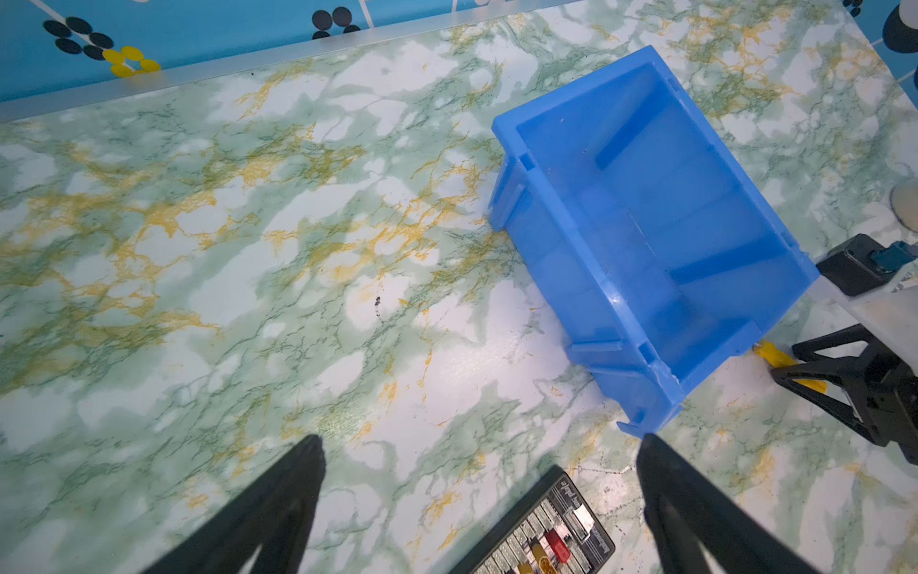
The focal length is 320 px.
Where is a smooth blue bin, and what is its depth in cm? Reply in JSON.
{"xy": [667, 264], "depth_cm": 32.8}
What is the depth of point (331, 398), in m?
0.261
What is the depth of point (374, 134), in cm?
31.8
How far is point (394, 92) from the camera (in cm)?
33.3
